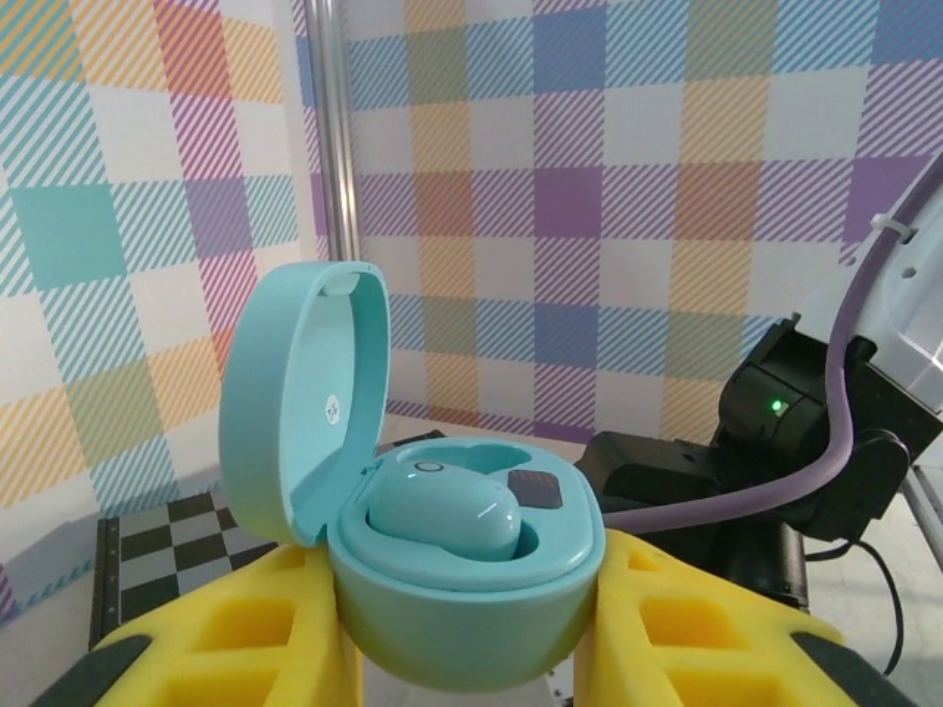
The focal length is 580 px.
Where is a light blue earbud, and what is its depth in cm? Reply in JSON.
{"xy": [457, 508], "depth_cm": 7.3}
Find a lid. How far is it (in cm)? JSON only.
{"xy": [305, 379], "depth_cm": 8.8}
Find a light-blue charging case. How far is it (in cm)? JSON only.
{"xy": [450, 622], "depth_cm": 6.5}
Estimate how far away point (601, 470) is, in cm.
27.1
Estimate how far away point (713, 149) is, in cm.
65.2
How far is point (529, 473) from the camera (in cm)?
9.6
